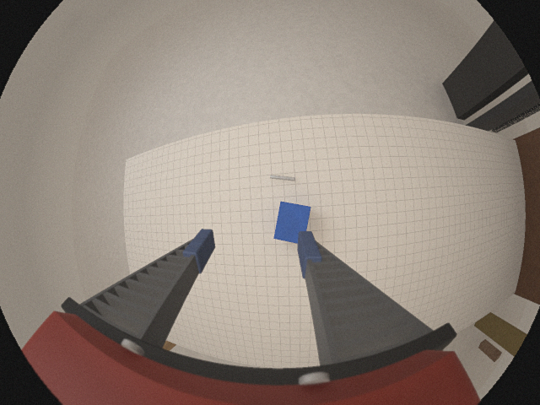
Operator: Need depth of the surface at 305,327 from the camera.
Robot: 40.1 cm.
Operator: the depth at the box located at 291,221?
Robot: 35.8 cm.
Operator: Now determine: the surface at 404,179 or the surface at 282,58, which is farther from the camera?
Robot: The surface at 282,58.
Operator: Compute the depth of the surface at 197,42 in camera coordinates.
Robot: 156.2 cm.
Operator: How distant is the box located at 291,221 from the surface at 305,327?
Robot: 31.0 cm.
